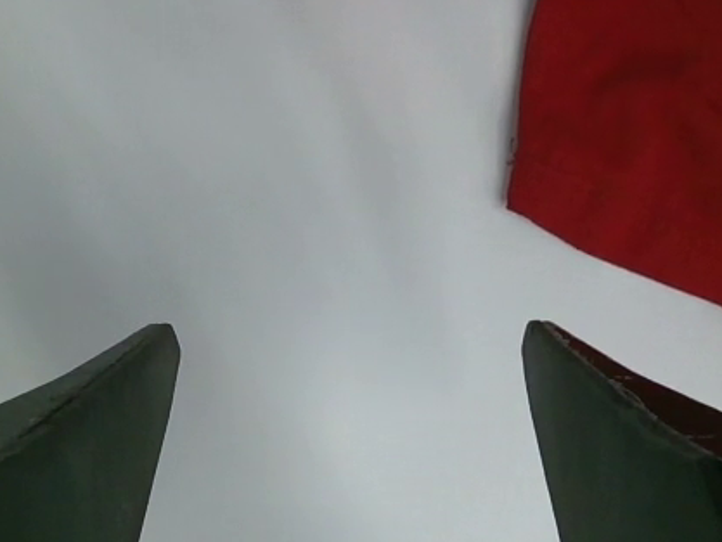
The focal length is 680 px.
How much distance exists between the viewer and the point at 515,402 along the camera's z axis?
10.06 inches

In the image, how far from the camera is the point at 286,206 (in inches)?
9.36

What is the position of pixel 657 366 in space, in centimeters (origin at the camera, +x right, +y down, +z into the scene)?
(11.1, 3.6, 25.5)

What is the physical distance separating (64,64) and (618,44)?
0.613ft

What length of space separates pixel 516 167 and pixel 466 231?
0.028 metres

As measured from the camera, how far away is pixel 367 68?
0.230m

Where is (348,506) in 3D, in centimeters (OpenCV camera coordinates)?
(-0.5, 9.1, 26.1)

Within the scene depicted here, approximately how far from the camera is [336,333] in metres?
0.247

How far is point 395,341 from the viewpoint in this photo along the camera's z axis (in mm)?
249

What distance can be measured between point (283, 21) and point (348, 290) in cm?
9.5

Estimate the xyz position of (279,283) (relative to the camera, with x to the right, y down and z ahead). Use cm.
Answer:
(-2.9, 0.4, 24.3)

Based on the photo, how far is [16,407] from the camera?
96mm

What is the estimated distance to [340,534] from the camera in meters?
0.263

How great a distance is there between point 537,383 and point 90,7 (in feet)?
0.614

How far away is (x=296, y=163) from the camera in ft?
0.771

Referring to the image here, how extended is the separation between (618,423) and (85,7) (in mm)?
210

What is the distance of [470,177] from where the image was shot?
0.781 feet

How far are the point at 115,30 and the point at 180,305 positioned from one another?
0.317ft
